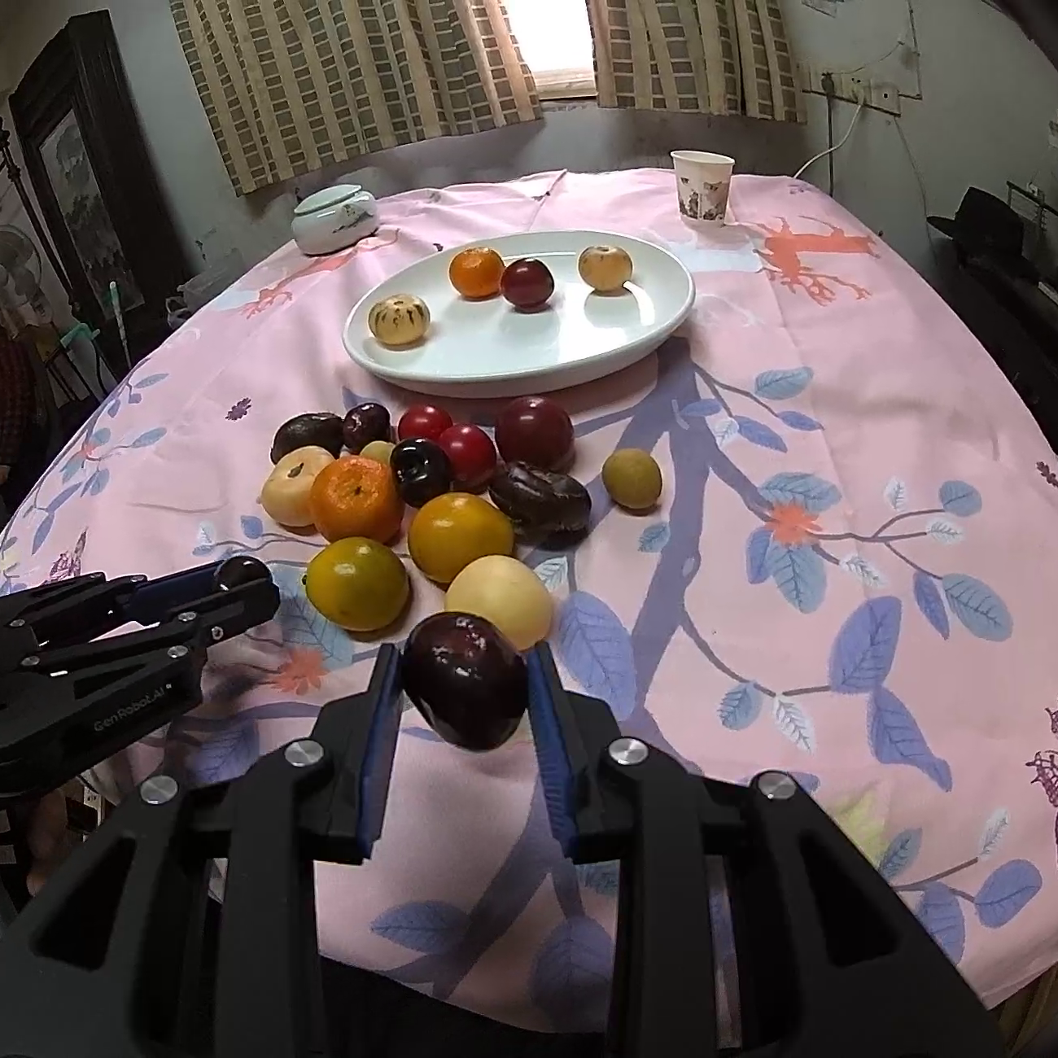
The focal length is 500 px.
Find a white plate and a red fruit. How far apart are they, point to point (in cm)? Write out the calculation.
White plate: at (490, 347), depth ≈ 33.0 cm
Red fruit: at (472, 453), depth ≈ 23.7 cm
Offset in the image plane ≈ 9.1 cm
Depth offset = 33.0 − 23.7 = 9.3 cm
Distance = √(offset in the image plane² + depth offset²) = √(9.1² + 9.3²) = 13.0 cm
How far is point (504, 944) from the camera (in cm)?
10.5
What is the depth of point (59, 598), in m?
0.156
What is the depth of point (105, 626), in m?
0.169
